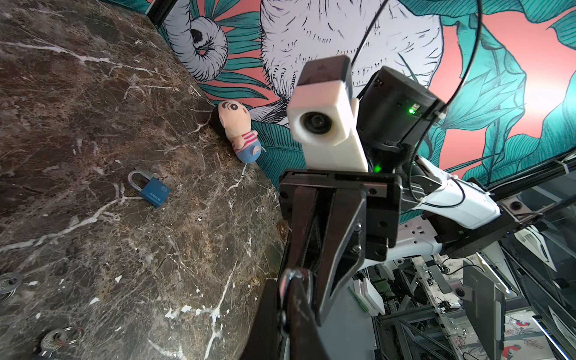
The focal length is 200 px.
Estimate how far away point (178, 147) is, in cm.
43.3
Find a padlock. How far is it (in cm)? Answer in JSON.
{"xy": [154, 193], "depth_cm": 32.7}
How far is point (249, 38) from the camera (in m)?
0.607
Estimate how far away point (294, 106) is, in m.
0.117
